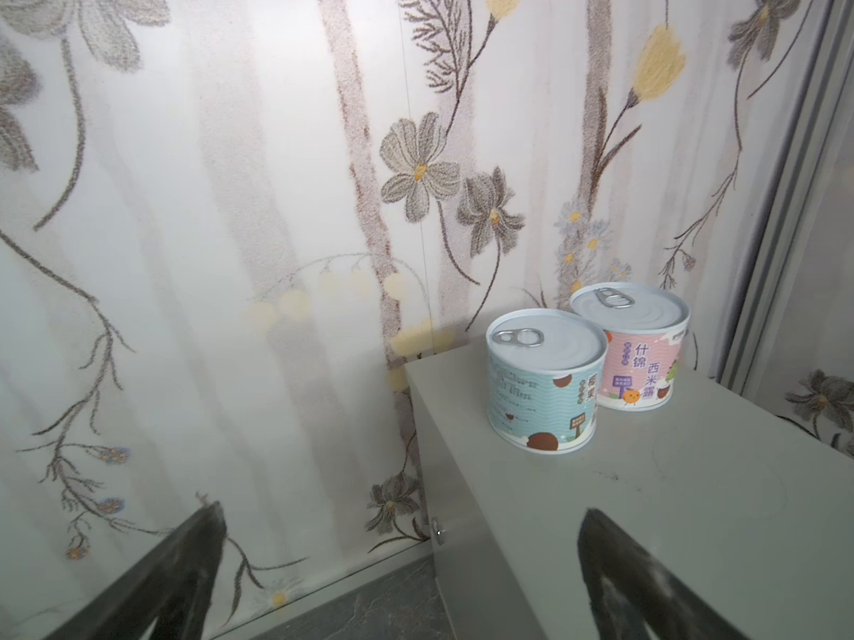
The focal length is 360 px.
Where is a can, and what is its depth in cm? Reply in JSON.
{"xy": [545, 345], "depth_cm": 23.5}
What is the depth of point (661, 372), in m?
0.244
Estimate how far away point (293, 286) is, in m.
0.383
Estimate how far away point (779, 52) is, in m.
0.483
